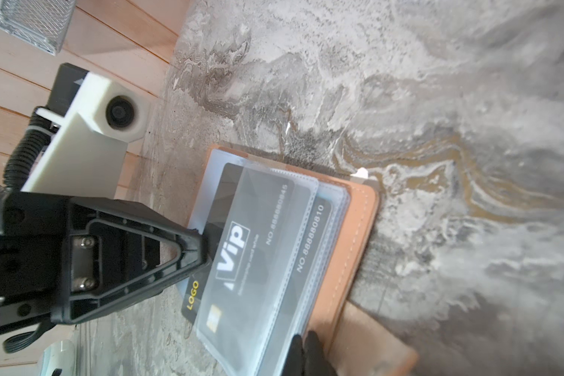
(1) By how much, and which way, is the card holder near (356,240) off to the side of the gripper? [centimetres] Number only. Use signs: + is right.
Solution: 2.1
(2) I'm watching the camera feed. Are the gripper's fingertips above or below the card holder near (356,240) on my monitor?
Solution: below
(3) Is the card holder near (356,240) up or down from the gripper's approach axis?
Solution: up
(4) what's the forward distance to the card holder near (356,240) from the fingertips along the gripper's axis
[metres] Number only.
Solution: 0.015
